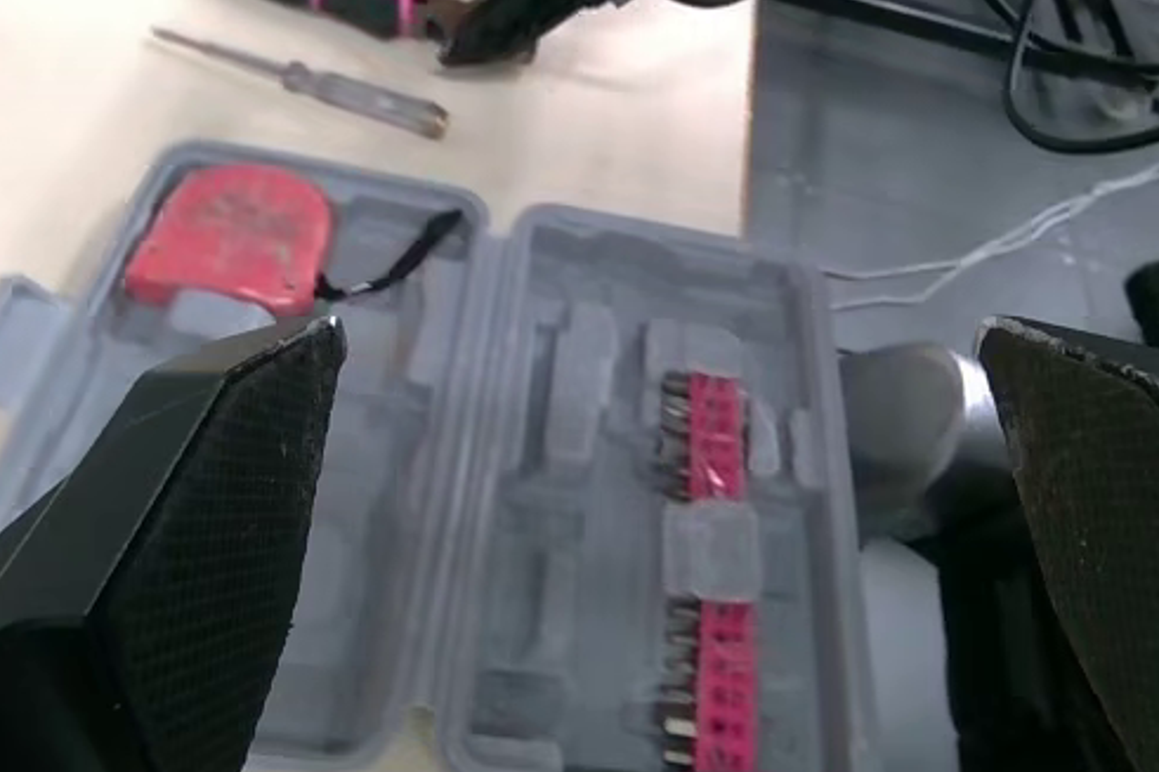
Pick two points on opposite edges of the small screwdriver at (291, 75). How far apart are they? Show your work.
Real size ~ 13.4 cm
Endpoints: (151, 31), (446, 124)
Size in pixels = sqrt((446 - 151)**2 + (124 - 31)**2) = 309 px
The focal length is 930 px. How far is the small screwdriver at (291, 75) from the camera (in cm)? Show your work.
Distance from the camera = focal length * real size / size in pixels = 930 * 13.4 / 309 = 40.3 cm
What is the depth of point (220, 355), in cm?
7.9
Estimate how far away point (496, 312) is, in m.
0.310
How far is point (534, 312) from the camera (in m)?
0.320
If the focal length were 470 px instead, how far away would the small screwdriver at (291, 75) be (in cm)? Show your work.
Distance from the camera = focal length * real size / size in pixels = 470 * 13.4 / 309 = 20.4 cm
